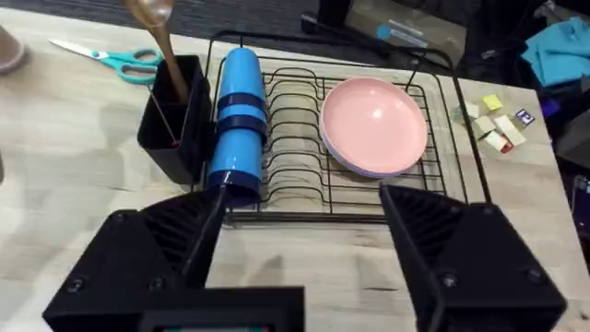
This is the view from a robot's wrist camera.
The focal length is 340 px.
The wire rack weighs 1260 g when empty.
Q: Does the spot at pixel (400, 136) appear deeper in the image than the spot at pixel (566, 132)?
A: No
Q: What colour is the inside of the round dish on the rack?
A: Light pink
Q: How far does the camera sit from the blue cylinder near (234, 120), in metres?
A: Estimated at 0.469 m.
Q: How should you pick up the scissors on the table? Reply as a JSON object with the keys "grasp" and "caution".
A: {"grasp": "close the gripper on the handles", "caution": "keep the blades pointed away from people and other objects"}
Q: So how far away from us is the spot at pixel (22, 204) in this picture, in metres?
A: Close to 0.471 m.
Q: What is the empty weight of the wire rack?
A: The wire rack weighs 1260 g when empty.
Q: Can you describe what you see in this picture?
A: A black wire dish rack holding blue cups and a round dish stands on a light wooden table, with a black utensil holder and a pair of scissors to its left and gripper fingers in the foreground.
